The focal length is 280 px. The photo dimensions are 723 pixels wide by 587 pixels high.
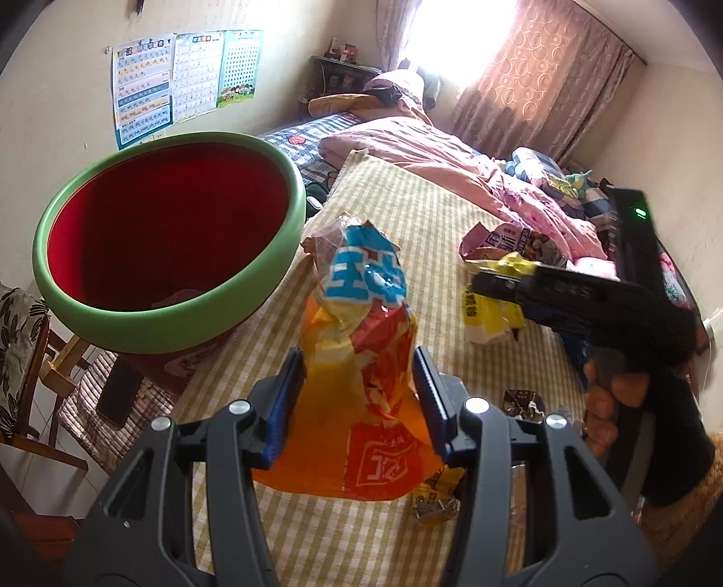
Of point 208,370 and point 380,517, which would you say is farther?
point 208,370

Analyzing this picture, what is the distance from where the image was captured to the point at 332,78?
222.2 centimetres

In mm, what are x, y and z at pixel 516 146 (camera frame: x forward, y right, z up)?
(2167, 1521, 1334)

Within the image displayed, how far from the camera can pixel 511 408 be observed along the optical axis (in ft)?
0.63

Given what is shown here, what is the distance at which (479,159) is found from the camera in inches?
47.73

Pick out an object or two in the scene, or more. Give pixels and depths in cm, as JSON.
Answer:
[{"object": "striped mat", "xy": [434, 212], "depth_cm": 34.6}, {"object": "red bin", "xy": [172, 235], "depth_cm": 25.3}, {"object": "orange snack bag", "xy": [362, 361], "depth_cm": 8.8}]

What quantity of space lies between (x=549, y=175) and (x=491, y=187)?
72.1cm

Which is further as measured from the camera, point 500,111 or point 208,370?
point 500,111

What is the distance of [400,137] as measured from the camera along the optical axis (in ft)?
3.29

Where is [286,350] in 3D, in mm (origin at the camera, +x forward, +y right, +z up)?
(176, -48, -44)

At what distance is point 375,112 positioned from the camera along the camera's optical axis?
1.43 m

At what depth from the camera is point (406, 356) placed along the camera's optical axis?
0.336 ft

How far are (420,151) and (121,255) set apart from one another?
1.03m

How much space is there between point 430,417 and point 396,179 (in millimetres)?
348

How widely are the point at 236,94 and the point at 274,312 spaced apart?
2.01 metres

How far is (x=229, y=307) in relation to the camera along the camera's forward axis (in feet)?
0.43

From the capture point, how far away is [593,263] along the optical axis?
0.94 meters

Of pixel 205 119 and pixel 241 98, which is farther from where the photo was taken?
pixel 241 98
